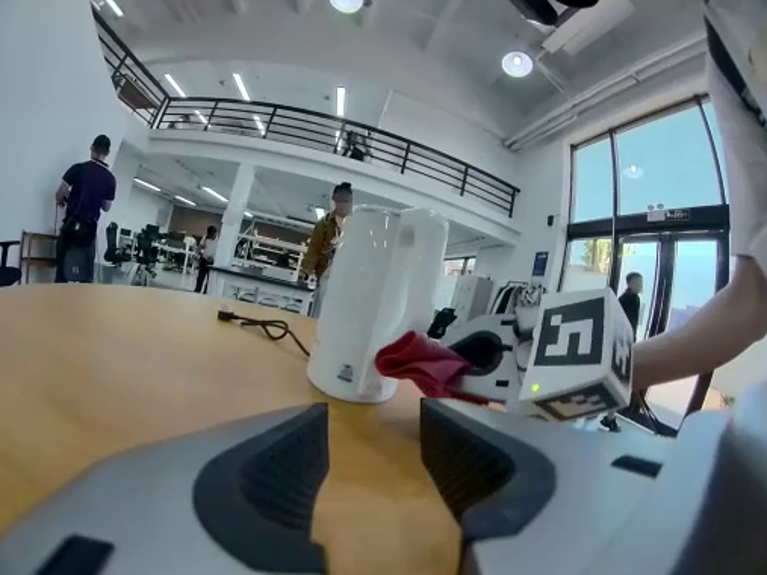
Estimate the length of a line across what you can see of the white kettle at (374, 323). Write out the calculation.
Physical size: about 25.6 cm
Opposite edges: (357, 401), (399, 212)
Apparent size = sqrt((399 - 357)^2 + (401 - 212)^2) = 194 px
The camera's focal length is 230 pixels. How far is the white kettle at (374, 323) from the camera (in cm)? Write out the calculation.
Distance = focal length * physical size / apparent size = 230 * 25.6 / 194 = 30.4 cm
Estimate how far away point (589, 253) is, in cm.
316.2
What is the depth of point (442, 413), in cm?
9.5
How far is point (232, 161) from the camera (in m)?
3.190
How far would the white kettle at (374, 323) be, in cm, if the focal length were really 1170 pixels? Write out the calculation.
Distance = focal length * physical size / apparent size = 1170 * 25.6 / 194 = 154.4 cm
